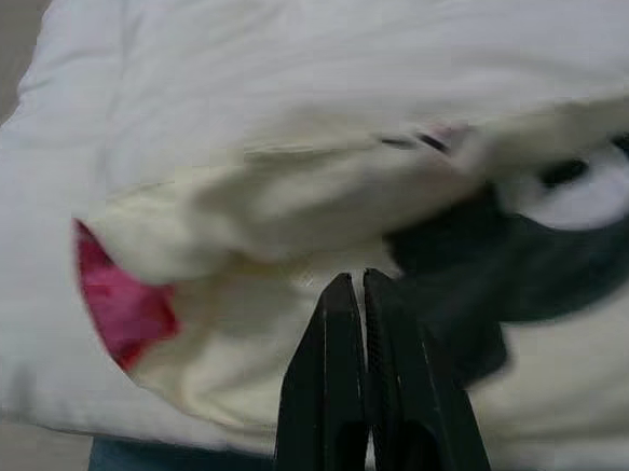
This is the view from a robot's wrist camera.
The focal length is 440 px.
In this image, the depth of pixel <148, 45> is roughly 29.6cm.
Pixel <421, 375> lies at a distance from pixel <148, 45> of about 30.1cm.
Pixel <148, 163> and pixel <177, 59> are 13.9cm apart.
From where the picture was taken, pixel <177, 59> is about 27.2cm away.
